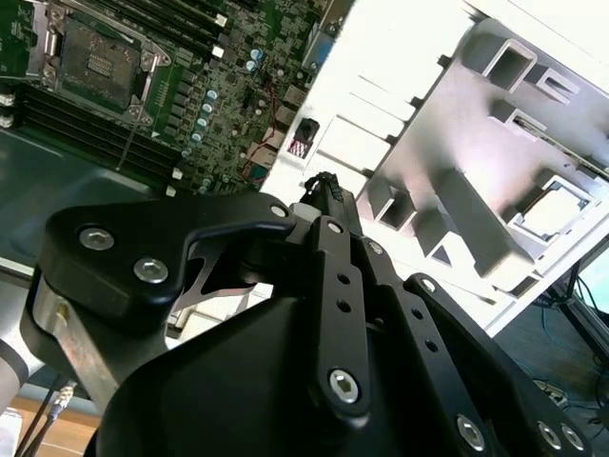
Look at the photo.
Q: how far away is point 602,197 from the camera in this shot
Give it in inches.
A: ~15.0 in
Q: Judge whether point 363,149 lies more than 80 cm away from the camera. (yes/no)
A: no
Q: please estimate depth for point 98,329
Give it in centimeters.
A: ~7.2 cm
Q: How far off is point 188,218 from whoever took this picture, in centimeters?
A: ~9.6 cm
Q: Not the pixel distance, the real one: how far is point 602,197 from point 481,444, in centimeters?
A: ~42.4 cm
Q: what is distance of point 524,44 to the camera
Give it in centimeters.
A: ~30.6 cm
